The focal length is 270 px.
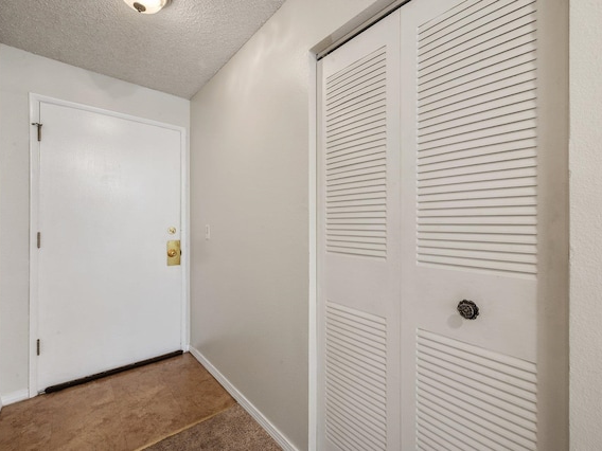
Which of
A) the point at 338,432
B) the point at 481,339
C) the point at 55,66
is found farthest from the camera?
the point at 55,66

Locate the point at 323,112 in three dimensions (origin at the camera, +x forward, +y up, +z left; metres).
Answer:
(1.32, 0.55, -0.12)

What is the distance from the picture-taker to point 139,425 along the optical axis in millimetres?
1692

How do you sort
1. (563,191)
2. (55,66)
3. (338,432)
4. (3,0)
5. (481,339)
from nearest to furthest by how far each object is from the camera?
(563,191) → (481,339) → (338,432) → (3,0) → (55,66)

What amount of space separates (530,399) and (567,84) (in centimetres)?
82

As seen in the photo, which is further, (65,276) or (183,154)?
(183,154)

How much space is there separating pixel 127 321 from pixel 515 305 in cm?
266

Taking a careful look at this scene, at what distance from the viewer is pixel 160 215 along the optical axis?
249cm

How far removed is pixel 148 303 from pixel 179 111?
1760mm

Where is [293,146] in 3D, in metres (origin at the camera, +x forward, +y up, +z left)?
(1.41, 0.41, 0.04)

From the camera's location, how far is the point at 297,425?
54.7 inches

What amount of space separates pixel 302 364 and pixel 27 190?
219 centimetres

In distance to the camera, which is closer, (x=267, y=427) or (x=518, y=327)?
(x=518, y=327)

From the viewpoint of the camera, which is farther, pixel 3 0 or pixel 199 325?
pixel 199 325

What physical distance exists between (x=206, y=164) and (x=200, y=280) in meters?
1.00

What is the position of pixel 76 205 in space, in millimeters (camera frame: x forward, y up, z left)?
(2152, 149, 1682)

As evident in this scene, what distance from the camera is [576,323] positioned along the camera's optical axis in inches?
22.1

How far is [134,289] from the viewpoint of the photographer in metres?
2.37

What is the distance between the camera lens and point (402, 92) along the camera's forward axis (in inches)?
38.8

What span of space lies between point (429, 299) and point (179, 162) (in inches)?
96.3

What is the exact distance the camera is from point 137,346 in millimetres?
2389

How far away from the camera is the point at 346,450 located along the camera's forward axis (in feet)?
3.97

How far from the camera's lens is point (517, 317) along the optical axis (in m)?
0.71
